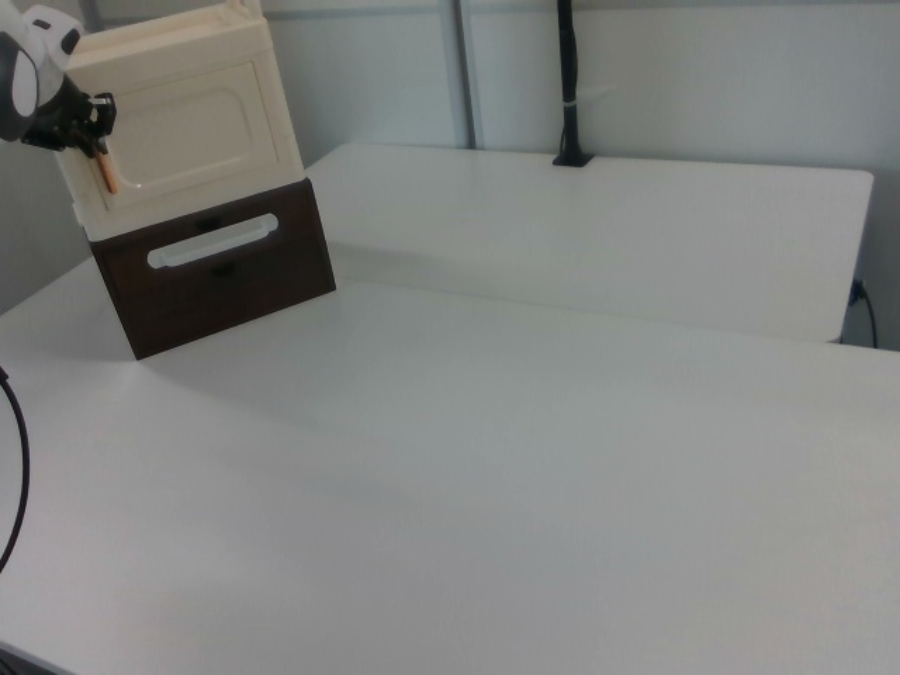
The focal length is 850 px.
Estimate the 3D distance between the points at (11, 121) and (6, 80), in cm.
4.2
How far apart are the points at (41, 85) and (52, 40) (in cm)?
5.6
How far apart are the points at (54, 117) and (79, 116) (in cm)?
5.5
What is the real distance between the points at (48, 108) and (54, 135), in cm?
12.9
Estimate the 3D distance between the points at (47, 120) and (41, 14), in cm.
12.4
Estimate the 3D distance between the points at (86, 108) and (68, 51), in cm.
9.1
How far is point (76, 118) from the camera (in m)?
1.111
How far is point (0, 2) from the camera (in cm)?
90.8
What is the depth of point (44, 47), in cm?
99.3
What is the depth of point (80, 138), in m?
1.182
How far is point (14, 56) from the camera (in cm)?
90.3
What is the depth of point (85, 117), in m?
1.124
